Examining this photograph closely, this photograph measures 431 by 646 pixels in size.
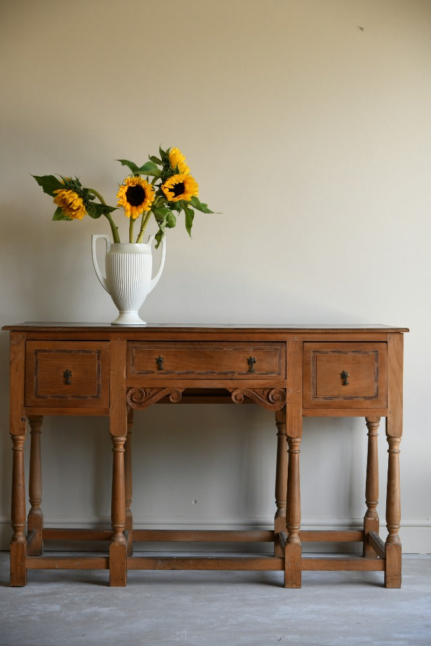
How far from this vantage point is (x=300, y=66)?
2.79m

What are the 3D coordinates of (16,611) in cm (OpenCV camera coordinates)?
(-62, 90, 215)

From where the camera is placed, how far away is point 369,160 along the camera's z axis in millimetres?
2803

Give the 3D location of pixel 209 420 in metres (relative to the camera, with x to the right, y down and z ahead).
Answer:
(-0.03, 0.40, 2.83)

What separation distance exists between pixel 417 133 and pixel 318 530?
166cm

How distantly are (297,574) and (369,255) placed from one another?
1.27 m

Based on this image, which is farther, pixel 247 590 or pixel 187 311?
pixel 187 311

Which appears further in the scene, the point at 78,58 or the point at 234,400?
the point at 78,58

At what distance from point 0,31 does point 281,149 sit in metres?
1.24

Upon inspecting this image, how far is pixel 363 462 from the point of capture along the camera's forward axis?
2.82 meters

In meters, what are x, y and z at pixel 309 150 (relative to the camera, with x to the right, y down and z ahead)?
(0.39, -0.71, 2.80)

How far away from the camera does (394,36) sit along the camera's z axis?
279 centimetres

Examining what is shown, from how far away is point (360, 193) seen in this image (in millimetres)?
2804

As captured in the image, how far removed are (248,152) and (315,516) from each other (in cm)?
152

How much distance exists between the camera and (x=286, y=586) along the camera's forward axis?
94.0 inches

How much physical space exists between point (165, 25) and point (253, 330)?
137 cm

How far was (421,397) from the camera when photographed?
111 inches

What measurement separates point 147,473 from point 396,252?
1364 millimetres

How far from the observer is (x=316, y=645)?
195 cm

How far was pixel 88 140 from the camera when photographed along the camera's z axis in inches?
110

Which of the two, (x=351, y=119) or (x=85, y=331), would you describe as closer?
(x=85, y=331)
